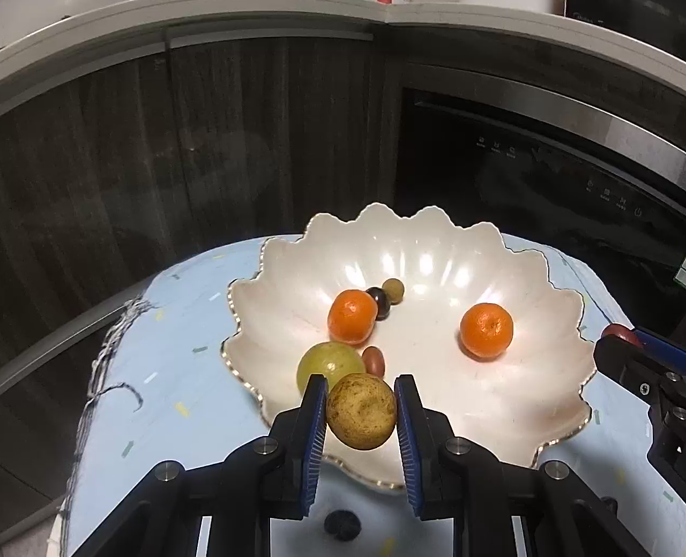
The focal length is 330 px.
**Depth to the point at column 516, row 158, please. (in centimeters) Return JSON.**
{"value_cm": 43.7}

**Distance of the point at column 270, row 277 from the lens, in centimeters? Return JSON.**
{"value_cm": 27.7}

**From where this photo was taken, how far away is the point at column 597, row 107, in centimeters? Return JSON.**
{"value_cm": 29.9}

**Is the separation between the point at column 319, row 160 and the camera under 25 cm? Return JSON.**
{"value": false}

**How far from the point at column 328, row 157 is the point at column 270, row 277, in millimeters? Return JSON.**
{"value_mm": 363}

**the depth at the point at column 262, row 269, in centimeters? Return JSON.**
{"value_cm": 27.2}

